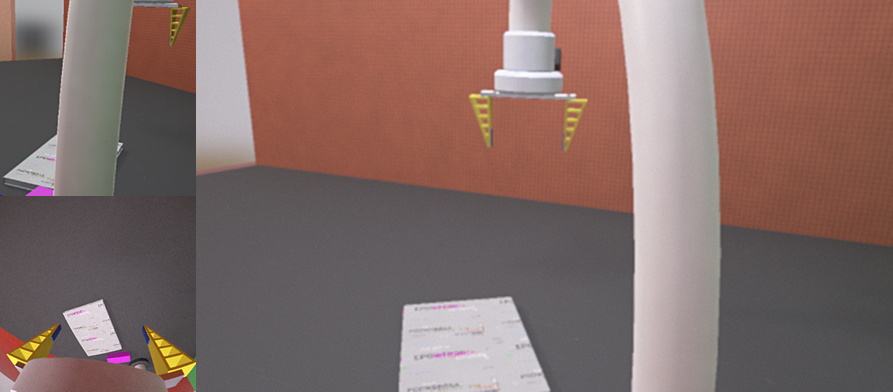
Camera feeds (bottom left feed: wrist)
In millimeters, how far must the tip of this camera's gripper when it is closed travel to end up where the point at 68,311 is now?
232

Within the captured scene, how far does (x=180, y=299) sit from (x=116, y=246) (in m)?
0.265

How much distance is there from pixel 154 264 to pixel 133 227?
12.1 centimetres

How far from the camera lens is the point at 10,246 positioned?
29.7 centimetres

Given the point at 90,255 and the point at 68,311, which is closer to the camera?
the point at 90,255

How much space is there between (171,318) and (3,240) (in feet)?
2.303

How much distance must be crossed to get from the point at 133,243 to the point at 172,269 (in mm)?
142

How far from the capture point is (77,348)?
0.378 meters

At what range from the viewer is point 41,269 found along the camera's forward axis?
307mm

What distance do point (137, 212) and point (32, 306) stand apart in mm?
454

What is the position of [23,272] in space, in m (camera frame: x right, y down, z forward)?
(-0.261, -0.072, 0.318)

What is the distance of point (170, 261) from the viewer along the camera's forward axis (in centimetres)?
25.9

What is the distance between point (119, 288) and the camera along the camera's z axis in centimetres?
29.8

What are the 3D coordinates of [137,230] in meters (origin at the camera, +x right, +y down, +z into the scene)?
(0.103, -0.172, 0.249)

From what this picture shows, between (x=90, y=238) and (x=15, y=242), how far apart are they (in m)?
0.290

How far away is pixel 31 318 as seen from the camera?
0.365 metres

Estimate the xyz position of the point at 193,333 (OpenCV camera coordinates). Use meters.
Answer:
(0.400, 0.172, 0.315)

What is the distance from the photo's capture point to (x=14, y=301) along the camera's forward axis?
356 mm

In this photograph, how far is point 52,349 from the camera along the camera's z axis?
0.399m

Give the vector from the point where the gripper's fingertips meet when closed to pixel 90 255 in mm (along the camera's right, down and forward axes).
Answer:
(-25, -140, 171)

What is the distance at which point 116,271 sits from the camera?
11.29 inches
